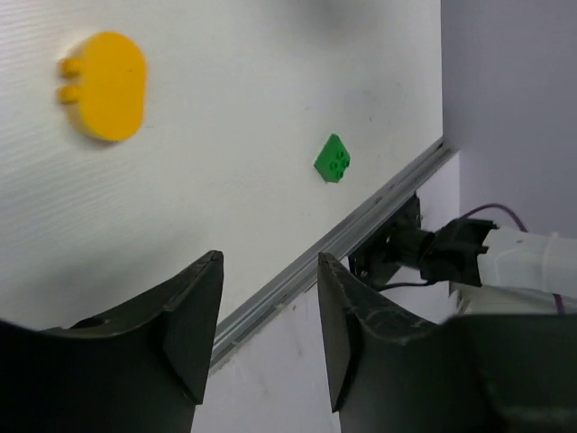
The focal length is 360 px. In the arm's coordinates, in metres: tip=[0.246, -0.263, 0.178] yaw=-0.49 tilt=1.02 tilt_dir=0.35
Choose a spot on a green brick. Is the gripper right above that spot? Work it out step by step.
Green brick: at (333, 160)
Where the gripper would land: (114, 213)
Error right in the image ≈ 0.235 m
Error up in the image ≈ 0.031 m
Image right, in the arm's axes = (cos(yaw), sin(yaw)) = (cos(-0.49), sin(-0.49)) = (0.882, -0.471)
Image up, in the arm's axes = (-sin(yaw), cos(yaw)) = (0.471, 0.882)
Move = error right · image right + error up · image up = 0.235 · (0.882, -0.471) + 0.031 · (0.471, 0.882) = (0.222, -0.083) m
New position = tip + move = (0.246, -0.263) + (0.222, -0.083) = (0.468, -0.346) m
Distance to move = √(0.222² + (-0.083)²) = 0.237 m
Lined up (within 0.02 m)? 0.237 ≥ 0.02, so no
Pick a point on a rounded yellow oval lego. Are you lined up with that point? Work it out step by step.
Rounded yellow oval lego: at (106, 86)
Where the gripper would land: (114, 213)
Error right in the image ≈ -0.011 m
Error up in the image ≈ 0.082 m
Image right, in the arm's axes = (cos(yaw), sin(yaw)) = (cos(-0.49), sin(-0.49)) = (0.882, -0.471)
Image up, in the arm's axes = (-sin(yaw), cos(yaw)) = (0.471, 0.882)
Move = error right · image right + error up · image up = -0.011 · (0.882, -0.471) + 0.082 · (0.471, 0.882) = (0.029, 0.078) m
New position = tip + move = (0.246, -0.263) + (0.029, 0.078) = (0.275, -0.185) m
Distance to move = √(0.029² + 0.078²) = 0.083 m
Lined up (within 0.02 m)? 0.083 ≥ 0.02, so no
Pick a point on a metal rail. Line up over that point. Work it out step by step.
Metal rail: at (361, 226)
Where the gripper would land: (114, 213)
Error right in the image ≈ 0.335 m
Error up in the image ≈ -0.065 m
Image right, in the arm's axes = (cos(yaw), sin(yaw)) = (cos(-0.49), sin(-0.49)) = (0.882, -0.471)
Image up, in the arm's axes = (-sin(yaw), cos(yaw)) = (0.471, 0.882)
Move = error right · image right + error up · image up = 0.335 · (0.882, -0.471) + (-0.065) · (0.471, 0.882) = (0.265, -0.215) m
New position = tip + move = (0.246, -0.263) + (0.265, -0.215) = (0.511, -0.478) m
Distance to move = √(0.265² + (-0.215)²) = 0.341 m
Lined up before moving (within 0.02 m)? 0.341 ≥ 0.02, so no
